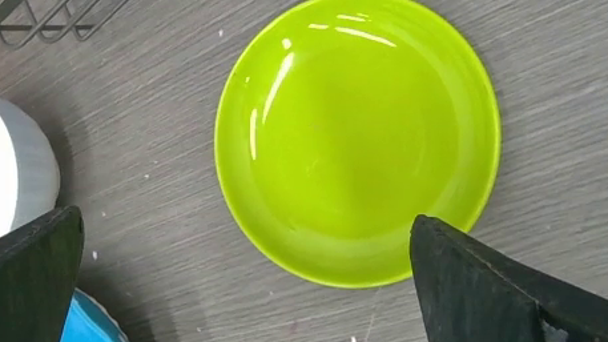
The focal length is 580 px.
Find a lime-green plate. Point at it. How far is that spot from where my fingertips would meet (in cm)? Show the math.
Where the fingertips would meet: at (241, 224), depth ≈ 14.9 cm
Lime-green plate: at (358, 137), depth ≈ 30.4 cm
Ahead = object depth − fingertip depth = 30.4 − 14.9 = 15.5 cm
Right of the fingertips ≈ 5.8 cm
Down from the fingertips ≈ -2.8 cm
Straight-line distance = √(ahead² + right² + down²) = √(15.5² + 5.8² + (-2.8)²) = 16.8 cm
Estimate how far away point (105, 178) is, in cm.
39.0
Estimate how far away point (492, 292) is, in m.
0.099
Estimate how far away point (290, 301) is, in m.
0.327
